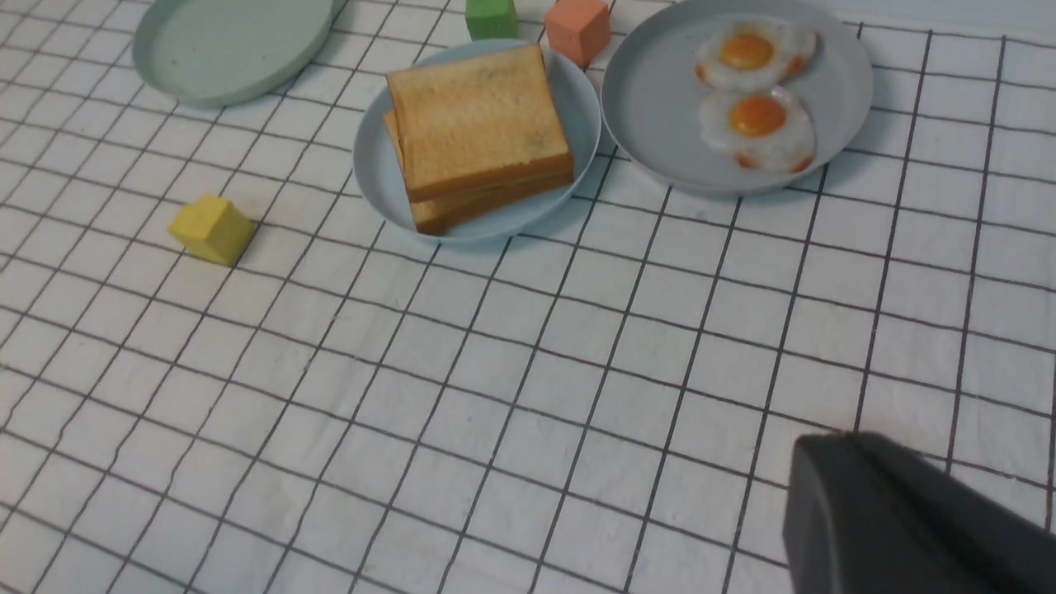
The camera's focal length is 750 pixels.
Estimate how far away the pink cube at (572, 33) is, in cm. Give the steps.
Physical span ≈ 5.0 cm
Edge pixels: (547, 33), (610, 33)
Span in the image = 610 - 547 = 63 px
Depth = focal length · physical span / span in the image = 750 · 5.0 / 63 = 59.5 cm
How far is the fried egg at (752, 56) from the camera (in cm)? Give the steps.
Physical span ≈ 8.1 cm
Edge pixels: (697, 55), (810, 59)
Span in the image = √((810 - 697)² + (59 - 55)²) = 113 px
Depth = focal length · physical span / span in the image = 750 · 8.1 / 113 = 53.8 cm
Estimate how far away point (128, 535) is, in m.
0.475
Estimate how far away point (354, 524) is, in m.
0.449
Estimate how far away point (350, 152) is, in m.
0.606
